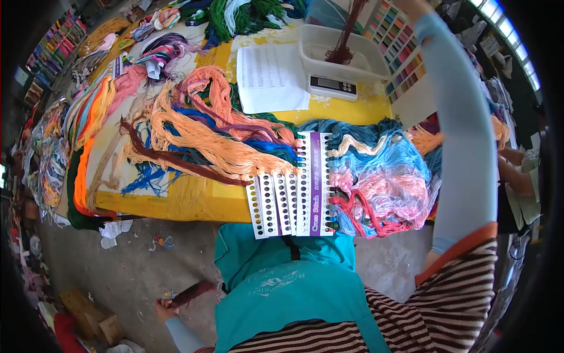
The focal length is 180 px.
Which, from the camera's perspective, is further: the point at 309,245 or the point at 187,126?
the point at 309,245

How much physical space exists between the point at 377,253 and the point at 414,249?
42.9 centimetres

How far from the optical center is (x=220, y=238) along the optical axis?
53.4 centimetres

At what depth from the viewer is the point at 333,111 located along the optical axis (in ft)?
1.566

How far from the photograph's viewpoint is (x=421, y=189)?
371mm

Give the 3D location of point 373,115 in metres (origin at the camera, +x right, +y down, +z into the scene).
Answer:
(0.296, -0.173, 0.471)

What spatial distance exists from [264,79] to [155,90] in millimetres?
387

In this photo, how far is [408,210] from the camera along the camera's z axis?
1.263 feet

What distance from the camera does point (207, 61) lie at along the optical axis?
0.507 meters

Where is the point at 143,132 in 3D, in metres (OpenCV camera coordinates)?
(-0.407, -0.124, 0.442)

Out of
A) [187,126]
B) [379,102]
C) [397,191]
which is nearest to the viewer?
[397,191]

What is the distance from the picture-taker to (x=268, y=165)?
0.408 meters

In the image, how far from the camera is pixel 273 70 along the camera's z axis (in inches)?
19.60

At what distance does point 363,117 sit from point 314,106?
0.151 meters

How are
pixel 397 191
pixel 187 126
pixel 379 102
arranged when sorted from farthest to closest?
pixel 379 102 → pixel 187 126 → pixel 397 191

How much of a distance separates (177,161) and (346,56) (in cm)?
59.8

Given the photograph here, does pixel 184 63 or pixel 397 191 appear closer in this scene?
pixel 397 191

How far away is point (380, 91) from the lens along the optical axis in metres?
0.504

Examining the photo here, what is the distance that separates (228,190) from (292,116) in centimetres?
25.4

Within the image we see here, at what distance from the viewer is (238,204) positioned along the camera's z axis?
41.7cm

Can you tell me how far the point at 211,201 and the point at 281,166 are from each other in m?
0.188

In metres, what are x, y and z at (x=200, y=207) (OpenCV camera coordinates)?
(-0.183, 0.084, 0.412)

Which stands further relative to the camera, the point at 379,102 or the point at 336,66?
the point at 379,102
